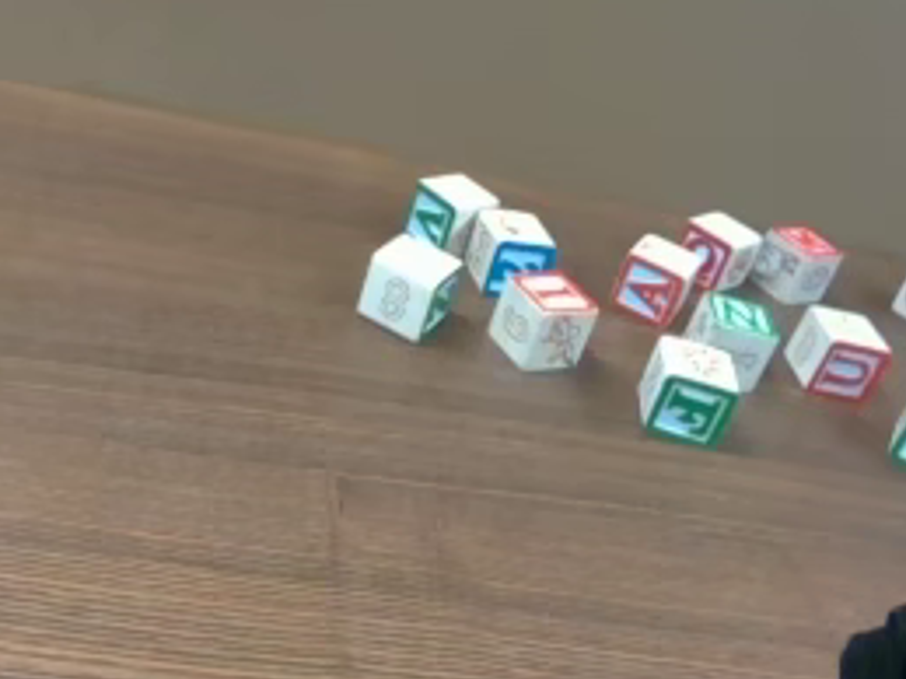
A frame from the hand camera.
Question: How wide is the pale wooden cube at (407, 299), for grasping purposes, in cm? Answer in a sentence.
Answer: The breadth of the pale wooden cube at (407, 299) is about 3.8 centimeters.

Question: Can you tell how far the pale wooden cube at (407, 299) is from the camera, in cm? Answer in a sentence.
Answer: Along the camera's viewing axis, the pale wooden cube at (407, 299) is 46.8 centimeters out.

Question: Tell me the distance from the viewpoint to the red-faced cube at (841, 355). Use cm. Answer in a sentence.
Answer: The z-distance from the camera to the red-faced cube at (841, 355) is 51.0 centimeters.

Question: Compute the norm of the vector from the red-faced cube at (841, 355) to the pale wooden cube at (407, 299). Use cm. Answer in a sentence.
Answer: Going straight from the red-faced cube at (841, 355) to the pale wooden cube at (407, 299) covers 20.5 centimeters.

